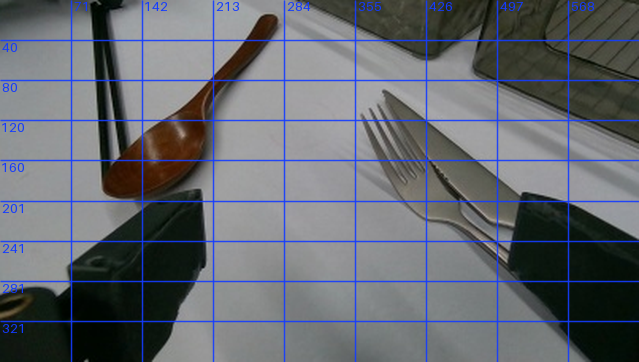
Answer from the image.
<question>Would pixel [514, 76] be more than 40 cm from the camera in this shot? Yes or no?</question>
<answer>no</answer>
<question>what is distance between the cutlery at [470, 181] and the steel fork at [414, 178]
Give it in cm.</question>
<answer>2.6 cm</answer>
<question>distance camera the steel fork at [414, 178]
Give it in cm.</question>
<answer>17.0 cm</answer>
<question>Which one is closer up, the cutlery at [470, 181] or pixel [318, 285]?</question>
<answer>pixel [318, 285]</answer>
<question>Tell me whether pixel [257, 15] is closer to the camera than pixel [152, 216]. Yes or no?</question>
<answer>no</answer>
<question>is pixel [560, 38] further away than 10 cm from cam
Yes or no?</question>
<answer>yes</answer>
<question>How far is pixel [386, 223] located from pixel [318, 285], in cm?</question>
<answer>4.1 cm</answer>
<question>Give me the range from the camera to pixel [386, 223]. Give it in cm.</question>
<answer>15.7 cm</answer>
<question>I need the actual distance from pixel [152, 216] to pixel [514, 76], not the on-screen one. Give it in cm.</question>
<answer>20.2 cm</answer>
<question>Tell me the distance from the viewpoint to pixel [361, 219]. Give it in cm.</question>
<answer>16.0 cm</answer>
